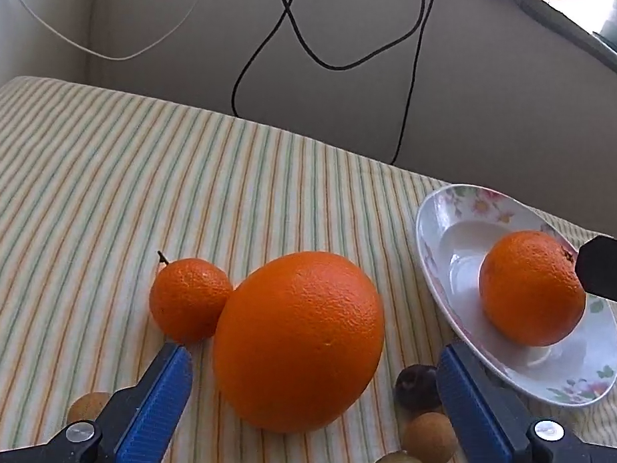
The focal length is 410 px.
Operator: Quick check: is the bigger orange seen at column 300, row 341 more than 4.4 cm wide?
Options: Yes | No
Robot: Yes
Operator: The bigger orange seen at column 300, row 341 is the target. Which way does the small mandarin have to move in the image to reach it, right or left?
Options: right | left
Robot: right
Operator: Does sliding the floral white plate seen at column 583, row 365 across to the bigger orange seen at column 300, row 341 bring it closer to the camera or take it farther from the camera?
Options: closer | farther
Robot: closer
